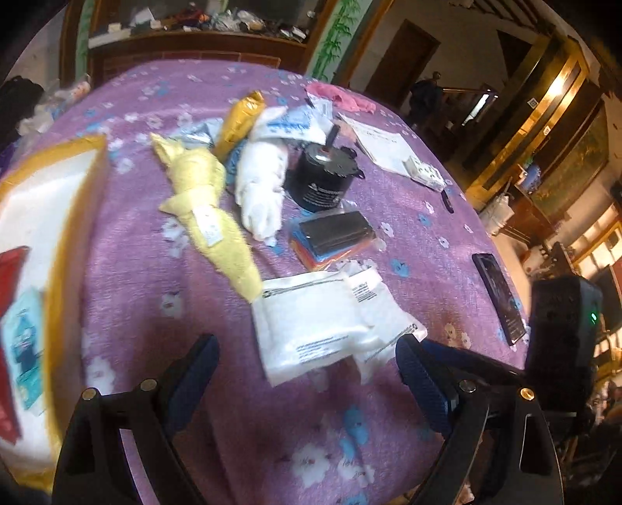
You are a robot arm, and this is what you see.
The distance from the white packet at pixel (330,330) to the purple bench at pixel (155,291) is 128 mm.
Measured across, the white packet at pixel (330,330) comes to 75 mm.
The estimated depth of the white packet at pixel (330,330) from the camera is 148 mm.
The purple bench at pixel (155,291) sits 149 mm from the camera.
